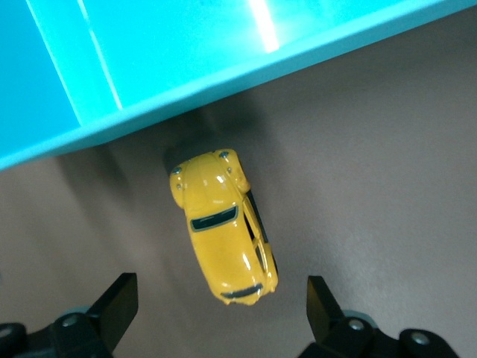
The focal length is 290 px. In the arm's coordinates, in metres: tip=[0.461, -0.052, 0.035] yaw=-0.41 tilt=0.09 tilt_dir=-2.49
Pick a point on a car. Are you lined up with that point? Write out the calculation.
Car: at (223, 227)
Where the gripper would land: (224, 282)
Offset right in the picture ≈ 0.001 m
Offset up in the picture ≈ 0.035 m
Picture right, in the arm's axes = (cos(yaw), sin(yaw)) = (cos(-0.41), sin(-0.41)) = (0.917, -0.399)
Picture up, in the arm's axes = (-sin(yaw), cos(yaw)) = (0.399, 0.917)
Move = offset right × picture right + offset up × picture up = 0.001 × (0.917, -0.399) + 0.035 × (0.399, 0.917) = (0.015, 0.032) m
New position = tip + move = (0.461, -0.052) + (0.015, 0.032) = (0.476, -0.020) m
Distance to move = √(0.015² + 0.032²) = 0.035 m
Lined up (within 0.02 m)? 0.035 ≥ 0.02, so no
